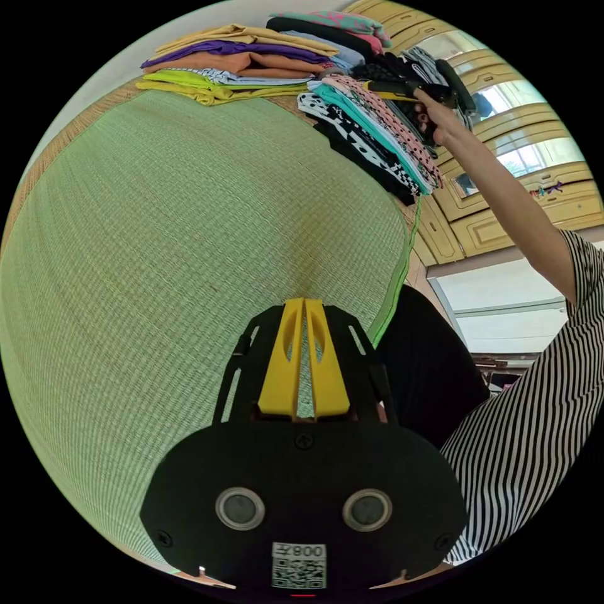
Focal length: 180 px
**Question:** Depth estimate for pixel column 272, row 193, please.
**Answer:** Approximately 19.3 cm.

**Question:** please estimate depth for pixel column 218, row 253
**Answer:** Approximately 15.9 cm.

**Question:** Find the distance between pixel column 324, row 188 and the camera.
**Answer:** Approximately 23.0 cm.

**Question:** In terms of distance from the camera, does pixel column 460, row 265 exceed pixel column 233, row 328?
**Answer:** Yes.

